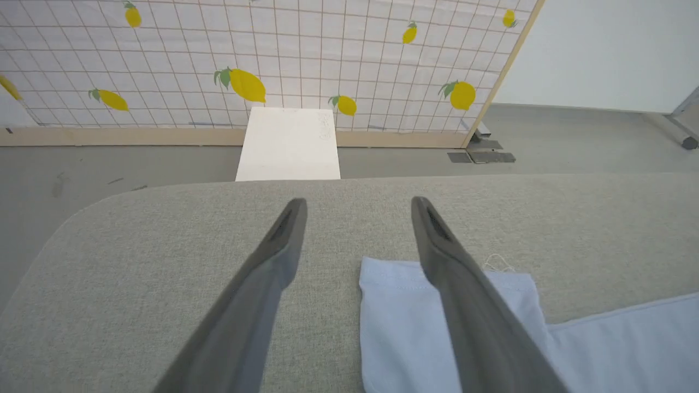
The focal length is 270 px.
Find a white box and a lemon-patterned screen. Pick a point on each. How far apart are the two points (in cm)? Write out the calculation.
White box: pixel (289, 144), depth ~ 60.5 cm
Lemon-patterned screen: pixel (272, 59), depth ~ 59.5 cm
Offset in the image plane ~ 19.2 cm
Depth offset = 60.5 - 59.5 = 1.0 cm
Total distance = sqrt(offset in the image plane**2 + depth offset**2) = sqrt(19.2**2 + 1.0**2) = 19.2 cm
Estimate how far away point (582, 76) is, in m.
0.909
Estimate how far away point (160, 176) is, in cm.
67.7
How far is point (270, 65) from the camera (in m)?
0.604
